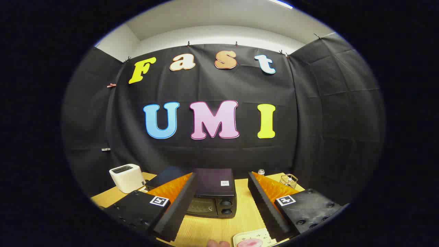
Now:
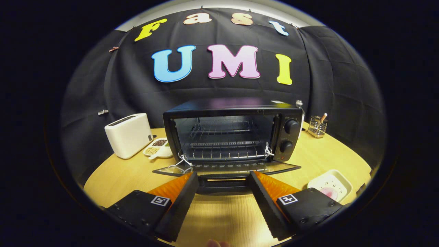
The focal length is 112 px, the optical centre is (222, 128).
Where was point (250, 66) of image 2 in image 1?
[229, 125]
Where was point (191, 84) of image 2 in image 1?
[177, 142]
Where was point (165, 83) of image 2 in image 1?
[156, 139]
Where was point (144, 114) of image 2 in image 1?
[138, 167]
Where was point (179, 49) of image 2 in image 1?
[165, 105]
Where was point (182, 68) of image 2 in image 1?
[168, 127]
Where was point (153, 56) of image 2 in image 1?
[144, 109]
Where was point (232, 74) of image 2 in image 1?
[212, 136]
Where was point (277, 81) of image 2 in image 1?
[257, 137]
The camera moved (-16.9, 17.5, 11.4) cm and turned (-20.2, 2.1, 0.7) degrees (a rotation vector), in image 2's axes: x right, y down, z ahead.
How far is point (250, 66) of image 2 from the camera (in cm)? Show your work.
In image 1: (229, 125)
Lens distortion: too large to triangulate
Depth by eye ≈ 63.7 cm
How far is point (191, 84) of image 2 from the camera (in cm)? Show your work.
In image 1: (177, 142)
Lens distortion: too large to triangulate
Depth by eye ≈ 64.6 cm
